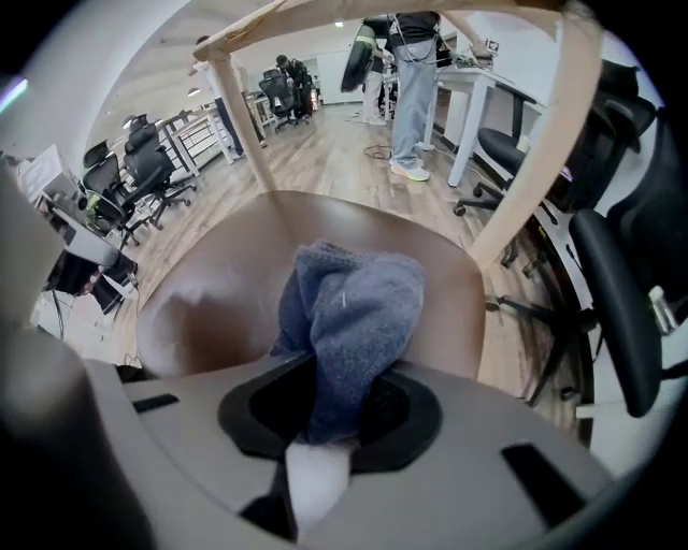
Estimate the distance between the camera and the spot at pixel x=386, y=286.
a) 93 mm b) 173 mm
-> a
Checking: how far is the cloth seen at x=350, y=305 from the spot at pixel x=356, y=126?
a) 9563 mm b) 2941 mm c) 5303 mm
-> b
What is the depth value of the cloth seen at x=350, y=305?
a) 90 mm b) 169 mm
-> a
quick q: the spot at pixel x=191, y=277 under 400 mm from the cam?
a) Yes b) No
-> a
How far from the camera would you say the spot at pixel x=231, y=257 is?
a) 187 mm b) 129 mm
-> a
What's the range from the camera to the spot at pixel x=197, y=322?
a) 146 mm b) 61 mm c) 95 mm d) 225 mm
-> a
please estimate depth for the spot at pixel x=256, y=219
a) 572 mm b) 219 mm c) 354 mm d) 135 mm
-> b
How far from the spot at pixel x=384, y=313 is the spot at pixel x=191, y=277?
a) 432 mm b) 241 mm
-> b
